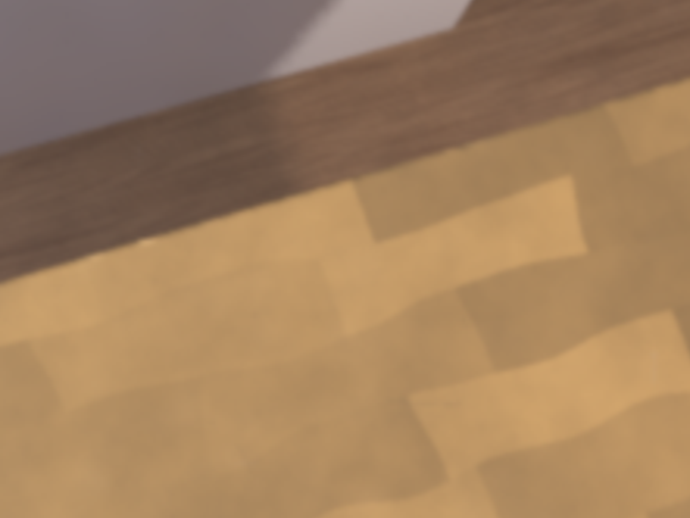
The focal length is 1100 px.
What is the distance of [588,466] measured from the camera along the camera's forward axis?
0.449m

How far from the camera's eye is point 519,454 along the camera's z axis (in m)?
0.445

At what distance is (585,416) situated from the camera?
452 mm

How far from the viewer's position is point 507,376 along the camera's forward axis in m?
0.450

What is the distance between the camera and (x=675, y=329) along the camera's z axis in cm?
46.4

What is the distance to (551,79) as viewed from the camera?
50.17 inches
